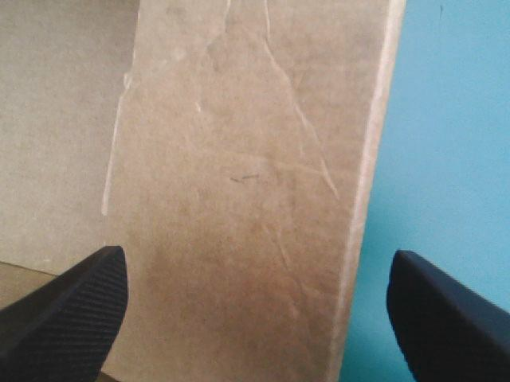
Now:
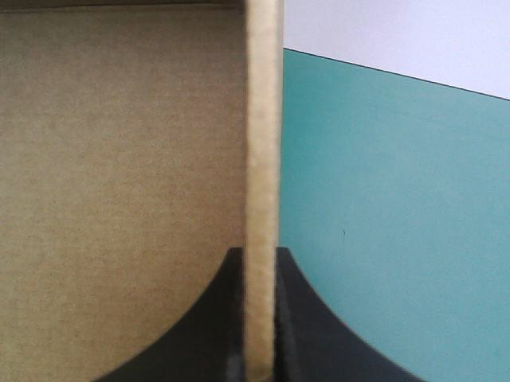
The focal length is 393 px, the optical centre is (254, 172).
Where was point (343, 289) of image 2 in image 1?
[416, 121]
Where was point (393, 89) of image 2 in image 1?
out of view
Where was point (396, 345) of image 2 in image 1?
[507, 215]
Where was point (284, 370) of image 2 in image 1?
on the gripper
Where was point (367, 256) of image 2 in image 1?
[468, 57]
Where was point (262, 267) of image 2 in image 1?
moved
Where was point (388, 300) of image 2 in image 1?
[501, 138]
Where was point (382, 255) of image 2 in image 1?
[499, 53]
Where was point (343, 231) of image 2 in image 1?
[423, 11]
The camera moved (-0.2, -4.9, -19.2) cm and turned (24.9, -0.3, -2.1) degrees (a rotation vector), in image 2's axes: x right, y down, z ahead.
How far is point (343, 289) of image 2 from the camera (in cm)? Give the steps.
Same point in image 1: (416, 121)
Lens distortion: small
With the camera's turn undone = (416, 121) rotated by (-24.9, 0.3, 2.1) degrees = (424, 303)
Shift in x = 424 − 343 = 81 px
Pixels from centre = 424 − 254 = 170 px
Depth = (focal length × move right − pixels from centre × move ahead) / shift = (393 × (-0.2) − 170 × (-19.2)) / 81 = (-78.6 − (-3264)) / 81 = 3185.4 / 81 = 39.3 cm
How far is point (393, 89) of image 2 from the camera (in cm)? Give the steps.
Same point in image 1: out of view, so can't triangulate
Estimated depth ≈ 48.1 cm
